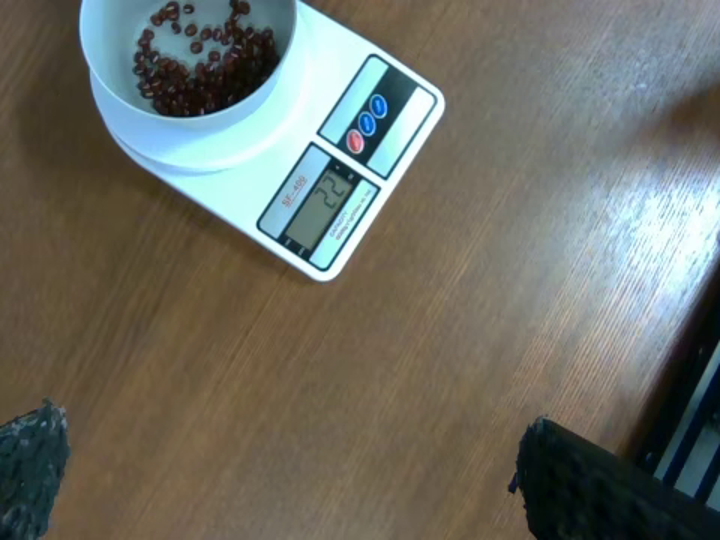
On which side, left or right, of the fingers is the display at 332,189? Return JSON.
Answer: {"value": "right"}
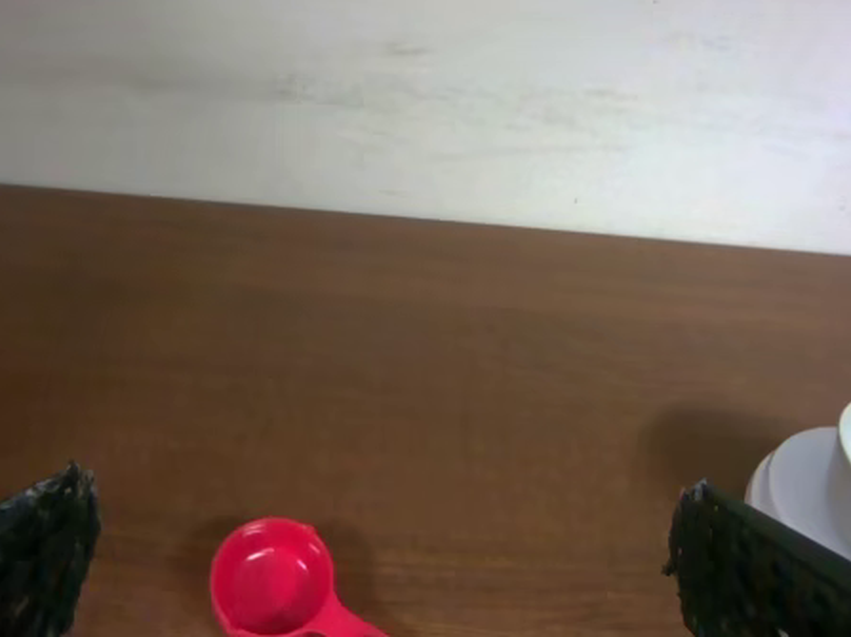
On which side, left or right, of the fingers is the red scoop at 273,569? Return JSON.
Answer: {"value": "left"}
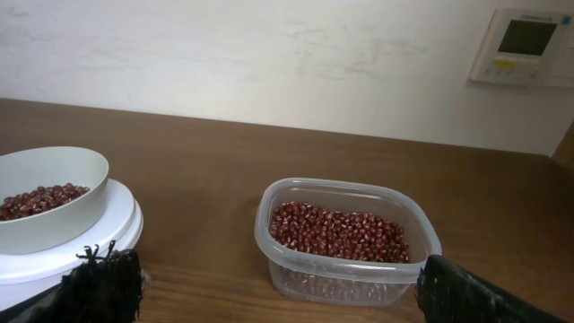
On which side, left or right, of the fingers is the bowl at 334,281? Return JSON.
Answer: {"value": "right"}
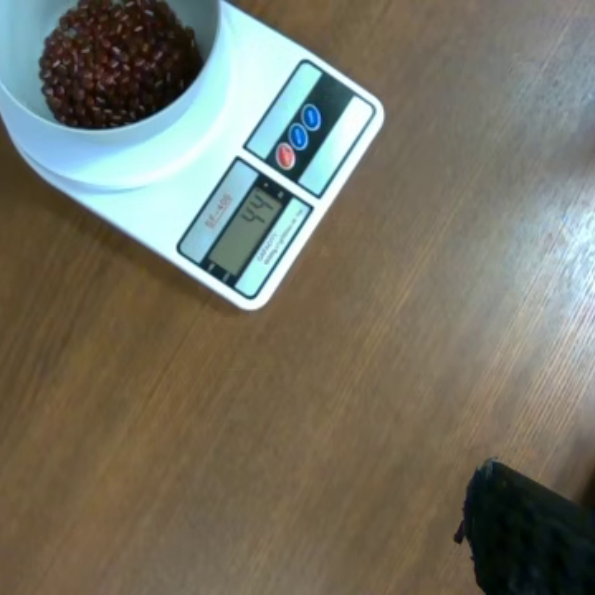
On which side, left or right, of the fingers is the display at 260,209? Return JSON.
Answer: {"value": "right"}
